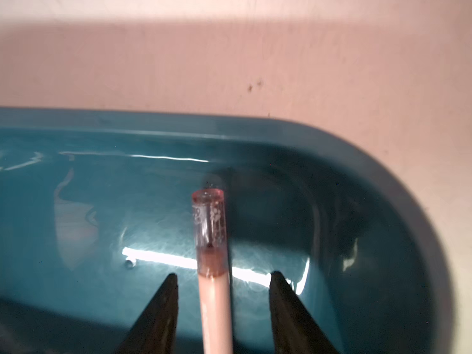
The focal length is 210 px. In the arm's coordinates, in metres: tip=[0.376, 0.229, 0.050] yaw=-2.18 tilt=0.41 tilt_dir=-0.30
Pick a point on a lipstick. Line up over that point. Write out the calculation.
Lipstick: at (211, 233)
Where the gripper would land: (238, 250)
Error right in the image ≈ -0.014 m
Error up in the image ≈ 0.013 m
Image right, in the arm's axes = (cos(yaw), sin(yaw)) = (cos(-2.18), sin(-2.18)) = (-0.572, -0.820)
Image up, in the arm's axes = (-sin(yaw), cos(yaw)) = (0.820, -0.572)
Move = error right * image right + error up * image up = -0.014 * (-0.572, -0.820) + 0.013 * (0.820, -0.572) = (0.019, 0.004) m
Target = tip + move = (0.376, 0.229) + (0.019, 0.004) = (0.395, 0.233) m
Distance to move = sqrt(0.019^2 + 0.004^2) = 0.019 m
Lined up to begin with (within 0.02 m)? 0.019 < 0.02, so yes
